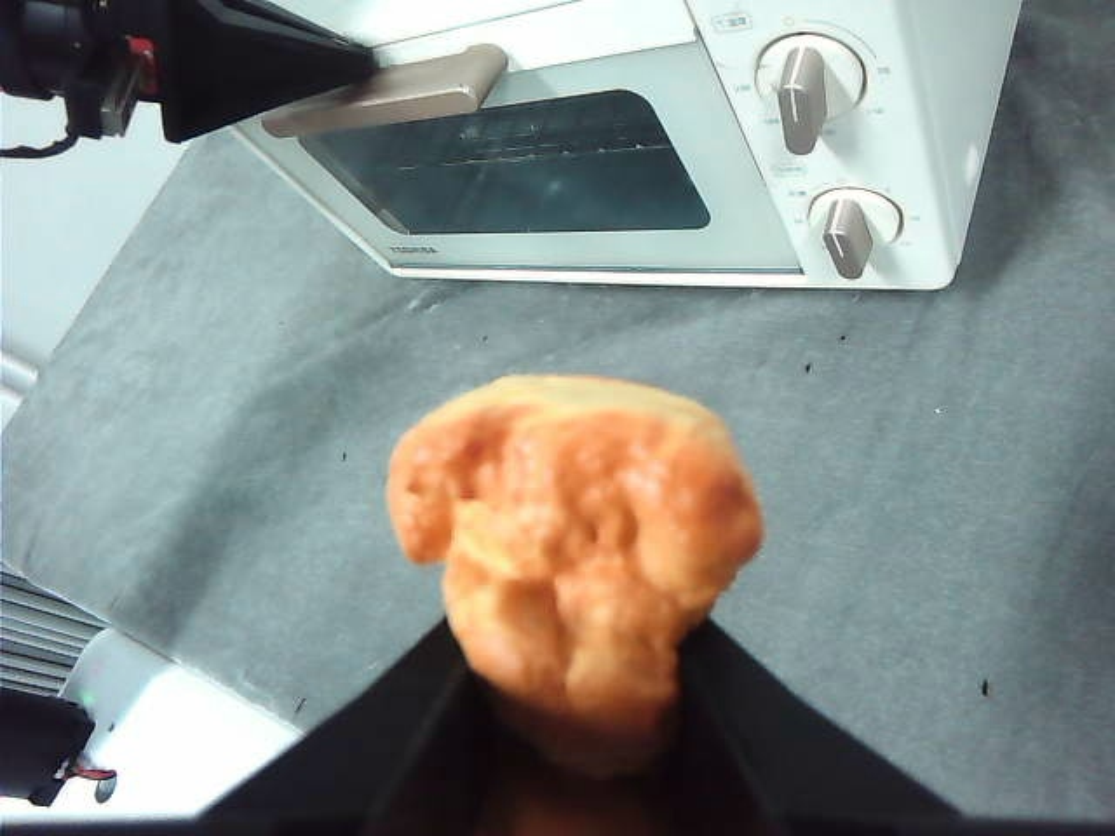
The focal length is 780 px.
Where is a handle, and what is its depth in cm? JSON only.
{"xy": [392, 91], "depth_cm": 32.8}
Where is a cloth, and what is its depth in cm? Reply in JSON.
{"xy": [906, 453], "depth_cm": 34.8}
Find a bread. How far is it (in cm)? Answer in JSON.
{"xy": [575, 542], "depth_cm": 8.7}
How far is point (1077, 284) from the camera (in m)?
0.346
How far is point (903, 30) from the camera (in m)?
0.242
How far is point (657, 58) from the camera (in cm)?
28.7
